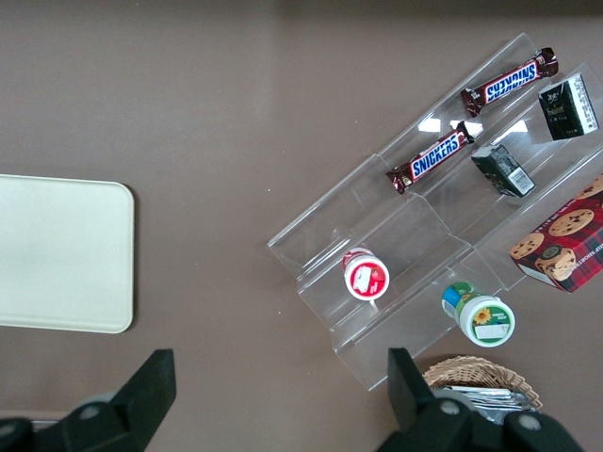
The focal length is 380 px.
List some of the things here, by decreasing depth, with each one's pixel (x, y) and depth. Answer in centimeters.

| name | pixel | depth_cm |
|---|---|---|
| clear plastic organizer tray | [451, 226] | 59.8 |
| round wicker basket | [473, 371] | 59.4 |
| chocolate candy bar | [403, 176] | 52.3 |
| chocolate candy bar | [495, 162] | 48.4 |
| red and white jar | [366, 277] | 40.9 |
| white jar with sunflower | [487, 321] | 37.1 |

